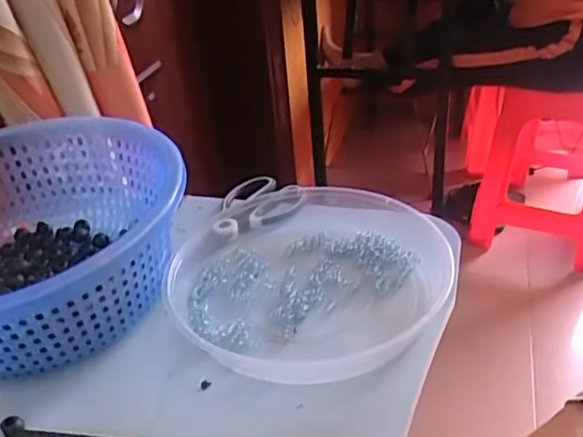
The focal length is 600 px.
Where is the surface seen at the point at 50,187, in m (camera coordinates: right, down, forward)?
(-0.243, -0.028, 0.627)

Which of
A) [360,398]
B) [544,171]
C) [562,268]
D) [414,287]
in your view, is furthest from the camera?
[544,171]

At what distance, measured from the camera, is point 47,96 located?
2.063ft

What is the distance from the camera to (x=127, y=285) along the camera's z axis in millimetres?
458

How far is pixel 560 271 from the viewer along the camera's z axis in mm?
1713

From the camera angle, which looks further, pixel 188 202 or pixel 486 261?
pixel 486 261

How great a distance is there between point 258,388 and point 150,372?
3.51 inches

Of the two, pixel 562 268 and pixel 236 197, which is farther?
pixel 562 268

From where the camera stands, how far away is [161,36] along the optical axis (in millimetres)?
1463

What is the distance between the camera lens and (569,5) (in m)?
1.439

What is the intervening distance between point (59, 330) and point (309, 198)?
10.85 inches

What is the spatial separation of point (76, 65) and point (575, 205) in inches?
80.55

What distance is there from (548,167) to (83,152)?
1.948 meters

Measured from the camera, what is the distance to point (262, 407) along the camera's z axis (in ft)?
1.370

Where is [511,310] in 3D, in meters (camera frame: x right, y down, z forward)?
(0.607, 0.256, 1.615)

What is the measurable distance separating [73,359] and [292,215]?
0.252 metres

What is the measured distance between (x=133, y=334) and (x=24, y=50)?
11.81 inches

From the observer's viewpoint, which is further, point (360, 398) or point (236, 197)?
point (236, 197)

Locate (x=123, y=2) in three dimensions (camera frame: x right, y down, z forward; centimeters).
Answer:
(-33.7, -42.8, 128.2)

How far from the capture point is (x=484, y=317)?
1565mm

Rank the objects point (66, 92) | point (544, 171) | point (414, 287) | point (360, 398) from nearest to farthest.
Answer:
point (360, 398) → point (414, 287) → point (66, 92) → point (544, 171)

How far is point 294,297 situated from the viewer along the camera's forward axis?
1.662ft

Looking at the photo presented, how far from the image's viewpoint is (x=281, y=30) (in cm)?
184.2
